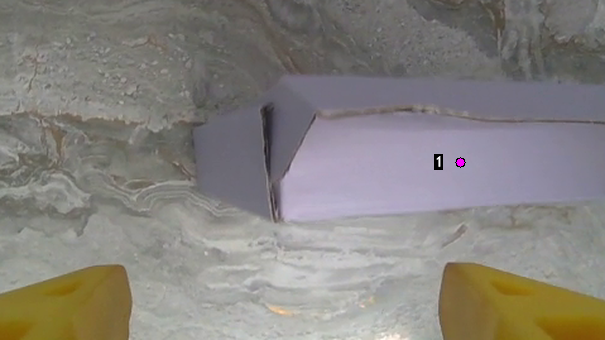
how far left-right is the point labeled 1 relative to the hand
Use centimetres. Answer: right 7
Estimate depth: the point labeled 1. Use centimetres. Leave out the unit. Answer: 18
